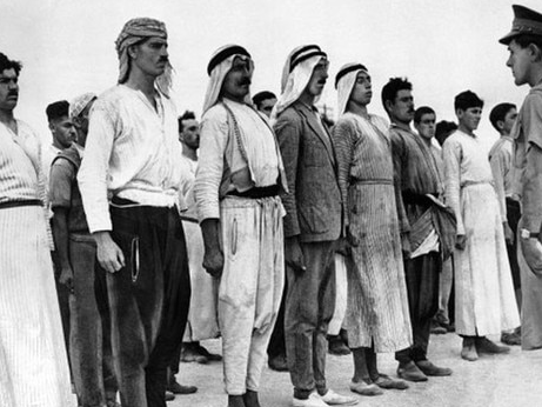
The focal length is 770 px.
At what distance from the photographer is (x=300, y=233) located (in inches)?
189

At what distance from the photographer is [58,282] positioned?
5204 mm

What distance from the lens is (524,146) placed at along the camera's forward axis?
3735mm

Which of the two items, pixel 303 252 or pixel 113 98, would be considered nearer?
pixel 113 98

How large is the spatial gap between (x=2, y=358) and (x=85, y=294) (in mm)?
876

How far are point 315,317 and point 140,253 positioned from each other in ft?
5.17

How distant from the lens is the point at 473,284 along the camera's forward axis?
669 cm

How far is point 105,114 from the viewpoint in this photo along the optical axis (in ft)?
11.9

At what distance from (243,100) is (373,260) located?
1.48 metres

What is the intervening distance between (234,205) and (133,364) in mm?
1219

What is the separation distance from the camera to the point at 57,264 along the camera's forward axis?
17.0ft

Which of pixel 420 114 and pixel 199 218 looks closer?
pixel 199 218

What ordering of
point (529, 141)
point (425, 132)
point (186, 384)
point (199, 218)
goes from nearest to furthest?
point (529, 141)
point (199, 218)
point (186, 384)
point (425, 132)

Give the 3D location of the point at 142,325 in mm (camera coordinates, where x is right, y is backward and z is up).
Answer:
(-592, -3560, -562)

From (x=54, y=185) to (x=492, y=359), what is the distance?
3857 mm

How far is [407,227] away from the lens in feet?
18.5

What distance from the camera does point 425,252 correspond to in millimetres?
5883

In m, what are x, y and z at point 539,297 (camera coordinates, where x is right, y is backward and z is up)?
(1.25, -3.64, -0.44)

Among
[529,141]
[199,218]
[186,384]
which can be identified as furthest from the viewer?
[186,384]

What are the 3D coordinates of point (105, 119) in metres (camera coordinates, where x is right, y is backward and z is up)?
(-0.78, -3.62, 0.40)

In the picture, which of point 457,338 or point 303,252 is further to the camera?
point 457,338

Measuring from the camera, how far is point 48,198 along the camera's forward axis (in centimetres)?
496

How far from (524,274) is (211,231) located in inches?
65.6
